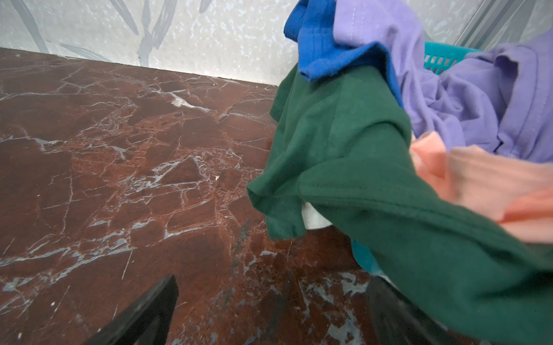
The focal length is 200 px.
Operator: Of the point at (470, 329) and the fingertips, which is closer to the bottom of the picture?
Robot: the point at (470, 329)
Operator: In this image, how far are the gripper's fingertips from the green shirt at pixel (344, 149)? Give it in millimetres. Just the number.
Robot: 76
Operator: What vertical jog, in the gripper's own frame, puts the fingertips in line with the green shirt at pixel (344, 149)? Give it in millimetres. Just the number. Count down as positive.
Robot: -50
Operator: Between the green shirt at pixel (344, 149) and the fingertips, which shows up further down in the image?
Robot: the fingertips
